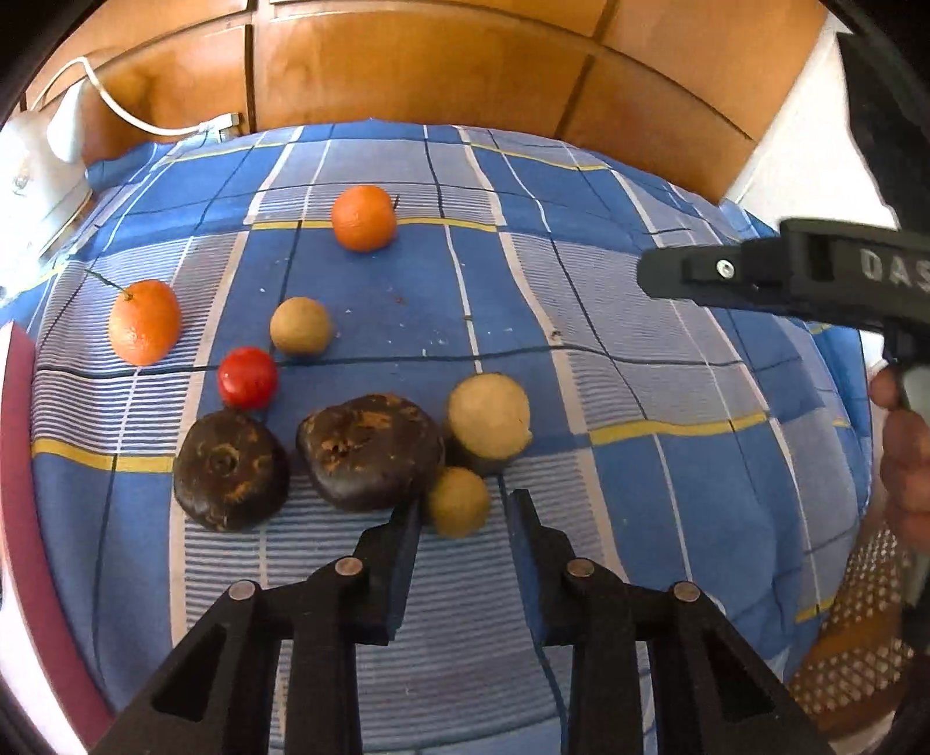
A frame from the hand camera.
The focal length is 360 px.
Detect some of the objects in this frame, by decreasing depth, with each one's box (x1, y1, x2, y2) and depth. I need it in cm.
1. red cherry tomato: [217, 347, 278, 411], 11.7 cm
2. dark brown round vegetable: [296, 394, 444, 512], 10.7 cm
3. dark brown round vegetable: [173, 409, 289, 531], 9.5 cm

